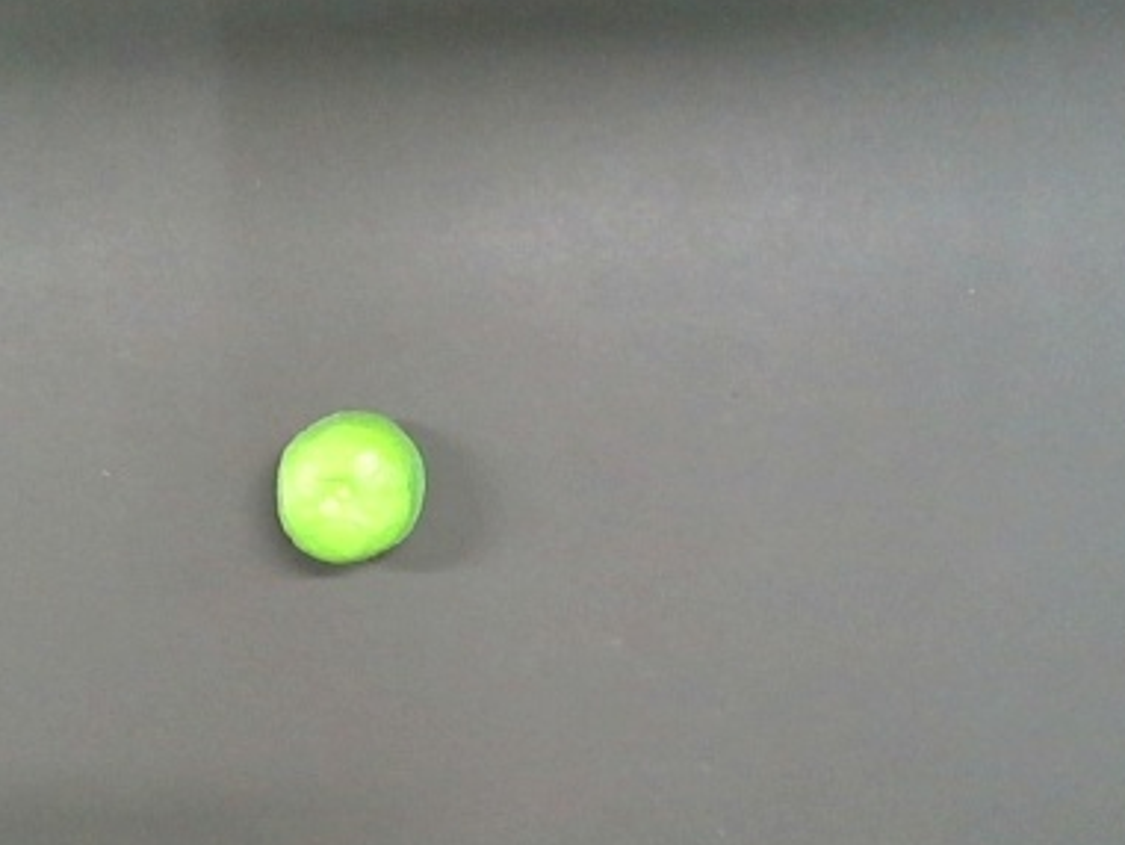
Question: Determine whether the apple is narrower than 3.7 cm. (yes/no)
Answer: no

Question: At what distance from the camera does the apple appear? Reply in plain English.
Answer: The camera depth at the apple is 54.7 cm.

